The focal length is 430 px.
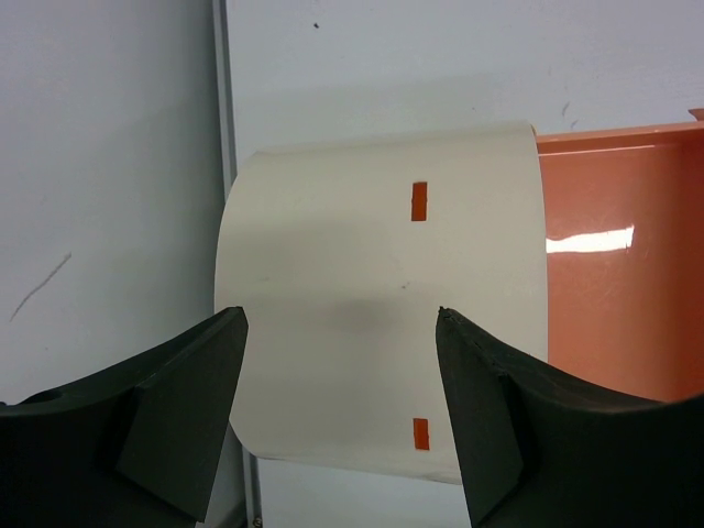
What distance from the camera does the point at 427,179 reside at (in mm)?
212

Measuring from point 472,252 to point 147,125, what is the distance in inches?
16.51

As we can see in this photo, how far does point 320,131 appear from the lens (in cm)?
46.5

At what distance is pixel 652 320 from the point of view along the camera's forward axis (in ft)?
0.776

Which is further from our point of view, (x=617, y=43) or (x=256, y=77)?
(x=256, y=77)

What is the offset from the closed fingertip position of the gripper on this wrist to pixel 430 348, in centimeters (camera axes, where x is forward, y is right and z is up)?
(4.7, 4.1, -2.0)

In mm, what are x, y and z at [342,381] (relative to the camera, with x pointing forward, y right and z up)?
(210, -7, -57)

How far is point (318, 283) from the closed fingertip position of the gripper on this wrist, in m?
0.064

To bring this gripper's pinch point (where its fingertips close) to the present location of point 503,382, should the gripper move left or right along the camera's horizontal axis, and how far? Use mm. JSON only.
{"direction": "right", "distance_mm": 35}

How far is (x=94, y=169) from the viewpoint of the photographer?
403 mm

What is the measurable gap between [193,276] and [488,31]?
427 millimetres

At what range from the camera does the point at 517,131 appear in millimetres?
222

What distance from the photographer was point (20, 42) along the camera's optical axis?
341 mm

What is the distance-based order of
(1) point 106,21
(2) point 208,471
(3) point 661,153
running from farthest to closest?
1. (1) point 106,21
2. (3) point 661,153
3. (2) point 208,471

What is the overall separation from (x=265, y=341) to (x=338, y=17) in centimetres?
38.8

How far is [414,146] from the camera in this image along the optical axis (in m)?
0.232

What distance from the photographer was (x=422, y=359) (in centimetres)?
19.8

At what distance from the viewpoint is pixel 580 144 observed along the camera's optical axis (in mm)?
232

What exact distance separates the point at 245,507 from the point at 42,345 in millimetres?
324

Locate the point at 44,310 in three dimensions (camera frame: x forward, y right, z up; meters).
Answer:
(0.353, -0.258, -0.039)

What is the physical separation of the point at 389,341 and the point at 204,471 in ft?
0.349

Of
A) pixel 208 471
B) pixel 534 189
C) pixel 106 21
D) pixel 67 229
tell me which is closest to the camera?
pixel 208 471

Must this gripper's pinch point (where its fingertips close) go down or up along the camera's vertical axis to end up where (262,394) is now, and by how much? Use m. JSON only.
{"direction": "down", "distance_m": 0.049}

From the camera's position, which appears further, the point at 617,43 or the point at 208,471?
the point at 617,43

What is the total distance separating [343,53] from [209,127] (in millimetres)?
217

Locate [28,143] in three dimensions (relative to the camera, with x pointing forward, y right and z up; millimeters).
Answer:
(344, -265, 97)
